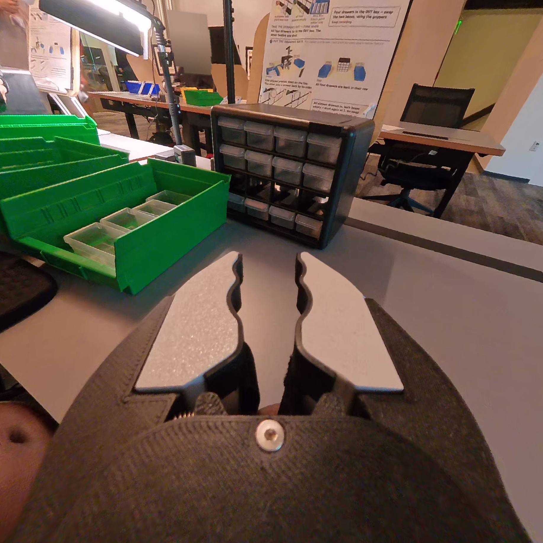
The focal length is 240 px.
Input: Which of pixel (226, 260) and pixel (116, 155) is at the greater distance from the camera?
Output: pixel (116, 155)
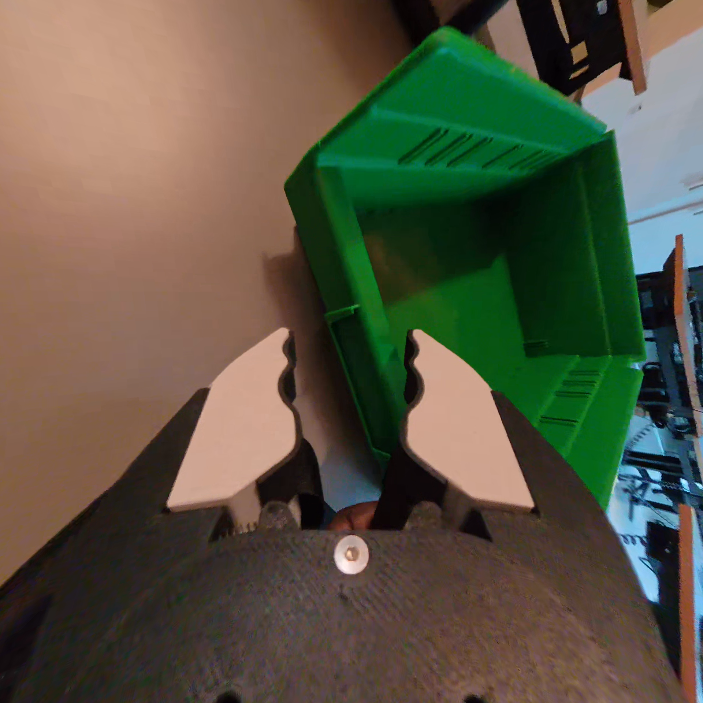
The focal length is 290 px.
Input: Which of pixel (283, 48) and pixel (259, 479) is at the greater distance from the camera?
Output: pixel (283, 48)
